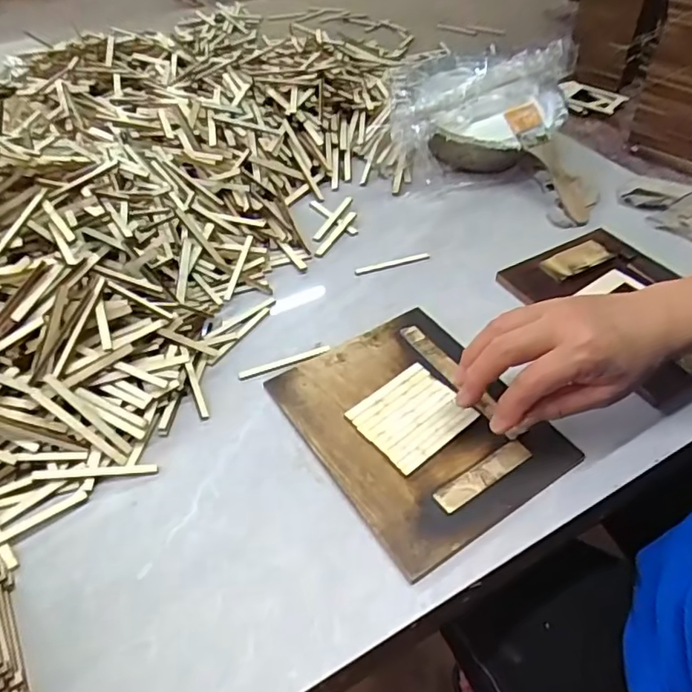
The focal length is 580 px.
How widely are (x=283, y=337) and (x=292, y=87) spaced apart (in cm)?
38.7

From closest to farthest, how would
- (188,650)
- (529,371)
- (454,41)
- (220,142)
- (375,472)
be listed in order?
(188,650), (529,371), (375,472), (220,142), (454,41)

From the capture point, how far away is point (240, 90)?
73.2 cm

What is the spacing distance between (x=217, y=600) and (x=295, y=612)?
0.161ft

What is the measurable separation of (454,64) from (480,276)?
1.166 ft

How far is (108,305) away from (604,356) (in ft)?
1.174

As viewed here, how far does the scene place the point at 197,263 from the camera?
565 millimetres

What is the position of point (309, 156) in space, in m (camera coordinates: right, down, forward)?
(-0.045, -0.231, 0.709)

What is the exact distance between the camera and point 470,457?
1.384 feet

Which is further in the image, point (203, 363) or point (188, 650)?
point (203, 363)

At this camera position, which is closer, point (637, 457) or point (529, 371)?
point (529, 371)

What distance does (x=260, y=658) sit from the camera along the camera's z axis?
34.0 centimetres

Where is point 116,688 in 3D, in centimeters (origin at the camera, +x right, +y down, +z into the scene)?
(-12.5, 18.7, 32.9)

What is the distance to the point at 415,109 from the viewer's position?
66.0 cm

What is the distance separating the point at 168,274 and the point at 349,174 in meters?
0.272

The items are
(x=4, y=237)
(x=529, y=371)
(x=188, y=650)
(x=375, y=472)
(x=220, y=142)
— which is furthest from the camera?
(x=220, y=142)

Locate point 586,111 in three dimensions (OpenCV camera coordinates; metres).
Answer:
(0.364, -0.355, 0.863)

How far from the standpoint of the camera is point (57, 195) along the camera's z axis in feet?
1.607

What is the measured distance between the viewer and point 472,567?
37.1 centimetres

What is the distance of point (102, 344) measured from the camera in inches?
17.66

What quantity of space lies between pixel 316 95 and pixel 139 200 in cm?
30.0

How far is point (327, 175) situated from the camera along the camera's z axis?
27.70 inches

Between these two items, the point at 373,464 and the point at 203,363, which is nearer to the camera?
the point at 373,464
